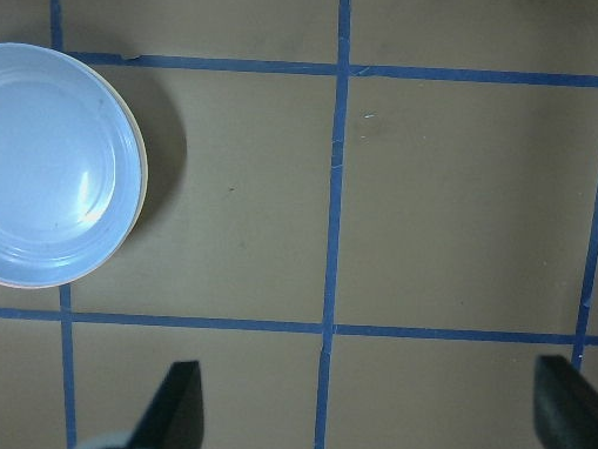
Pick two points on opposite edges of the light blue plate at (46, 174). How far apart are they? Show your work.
Actual size ≈ 19.7 cm
Edges: (46, 49), (46, 286)
Apparent size = 286 − 49 = 237 px
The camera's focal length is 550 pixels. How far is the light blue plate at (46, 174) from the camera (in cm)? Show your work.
Distance = focal length × actual size / apparent size = 550 × 19.7 / 237 = 45.7 cm
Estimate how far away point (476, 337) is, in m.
0.52
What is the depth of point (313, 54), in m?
0.47
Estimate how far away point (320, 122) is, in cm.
47.9
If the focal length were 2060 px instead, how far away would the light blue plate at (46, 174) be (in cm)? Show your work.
Distance = focal length × actual size / apparent size = 2060 × 19.7 / 237 = 171.2 cm
